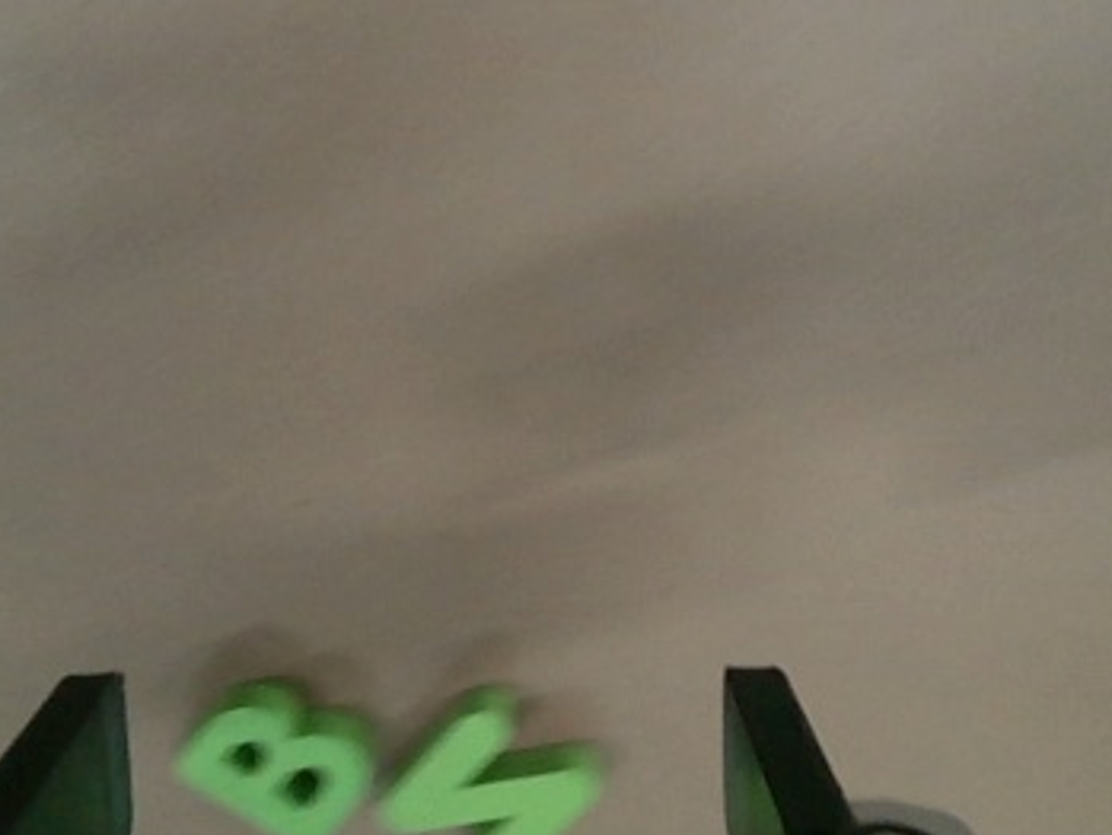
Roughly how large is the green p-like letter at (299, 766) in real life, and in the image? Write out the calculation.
Real span ~ 3.1 cm
Edges: (215, 714), (359, 803)
Span in pixels = sqrt((359 - 215)**2 + (803 - 714)**2) = 169 px
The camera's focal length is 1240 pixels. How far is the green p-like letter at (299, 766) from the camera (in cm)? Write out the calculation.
Distance = focal length * real span / span in pixels = 1240 * 3.1 / 169 = 22.7 cm
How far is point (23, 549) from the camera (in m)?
0.22
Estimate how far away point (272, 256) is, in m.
0.20
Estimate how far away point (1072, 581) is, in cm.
21.9
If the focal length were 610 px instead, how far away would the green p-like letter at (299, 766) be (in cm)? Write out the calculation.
Distance = focal length * real span / span in pixels = 610 * 3.1 / 169 = 11.2 cm
